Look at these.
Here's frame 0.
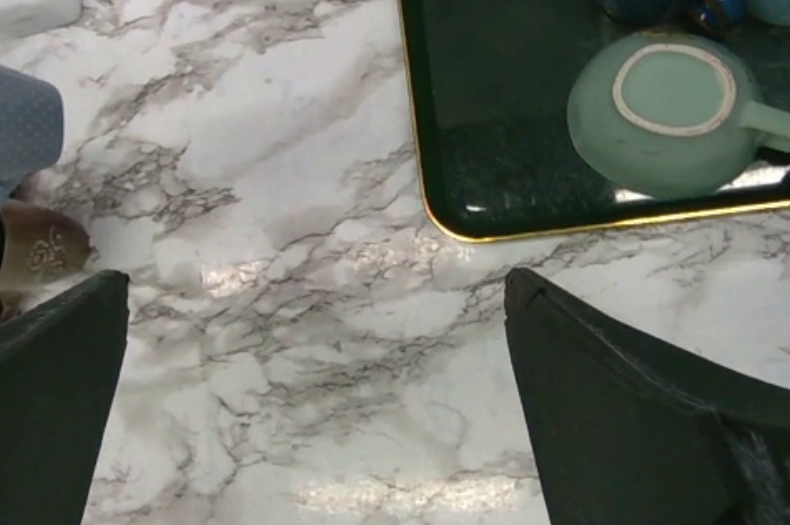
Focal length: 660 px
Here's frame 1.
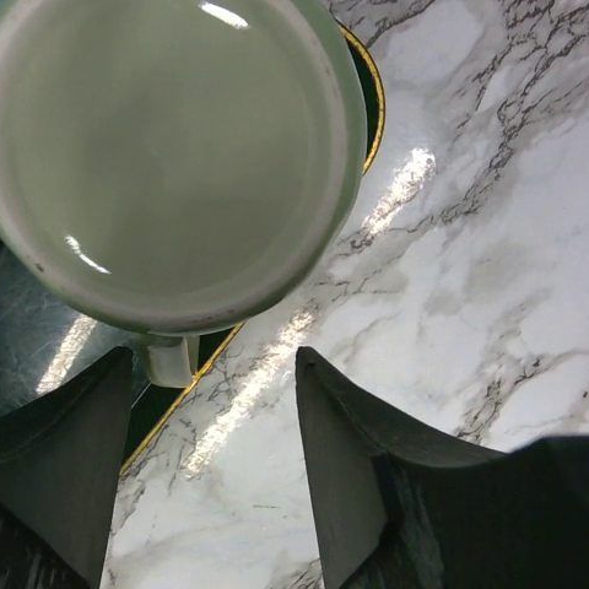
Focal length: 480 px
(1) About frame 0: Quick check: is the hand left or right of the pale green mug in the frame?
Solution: left
